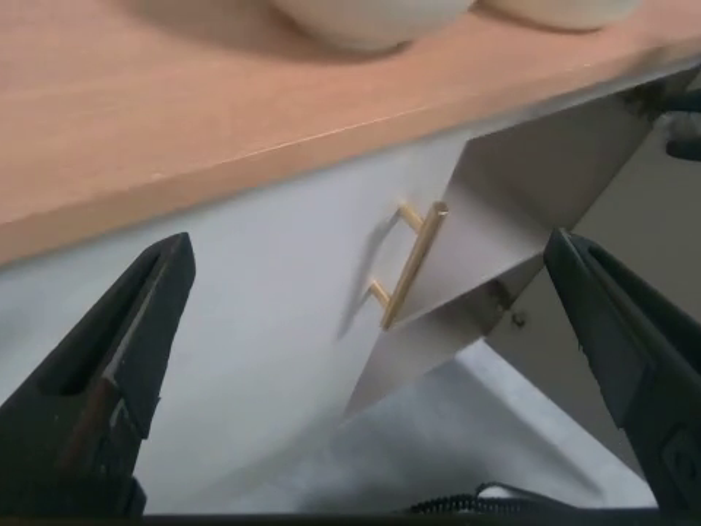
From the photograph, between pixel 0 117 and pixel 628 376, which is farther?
pixel 0 117

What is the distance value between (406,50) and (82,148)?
15.4cm

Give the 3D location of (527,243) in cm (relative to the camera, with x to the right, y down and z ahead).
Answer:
(26.6, -2.9, 72.0)

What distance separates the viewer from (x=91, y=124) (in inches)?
5.72

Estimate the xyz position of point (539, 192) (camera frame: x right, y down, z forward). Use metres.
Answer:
(0.291, -0.109, 0.739)

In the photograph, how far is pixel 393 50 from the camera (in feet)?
0.739

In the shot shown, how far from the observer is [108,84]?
6.40 inches

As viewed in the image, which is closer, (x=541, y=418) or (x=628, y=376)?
(x=628, y=376)

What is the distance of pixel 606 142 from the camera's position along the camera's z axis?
0.623 meters

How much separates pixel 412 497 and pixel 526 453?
27.3cm

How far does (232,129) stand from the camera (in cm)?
15.7

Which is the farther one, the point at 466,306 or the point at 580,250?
the point at 466,306

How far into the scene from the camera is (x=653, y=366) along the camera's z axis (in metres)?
0.086

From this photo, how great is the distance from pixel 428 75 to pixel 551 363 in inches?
30.19

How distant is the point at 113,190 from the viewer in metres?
0.128

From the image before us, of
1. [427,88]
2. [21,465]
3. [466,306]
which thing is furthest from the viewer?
[466,306]

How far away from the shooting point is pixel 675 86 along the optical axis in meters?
0.542

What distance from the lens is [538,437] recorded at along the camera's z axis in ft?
3.291

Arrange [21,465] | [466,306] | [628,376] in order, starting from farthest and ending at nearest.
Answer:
[466,306]
[628,376]
[21,465]

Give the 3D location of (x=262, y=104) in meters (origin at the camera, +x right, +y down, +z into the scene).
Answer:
(-0.032, -0.057, 0.170)

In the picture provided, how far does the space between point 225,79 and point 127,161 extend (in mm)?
60

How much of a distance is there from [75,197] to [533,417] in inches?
42.33

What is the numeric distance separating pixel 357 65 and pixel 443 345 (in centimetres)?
75.6
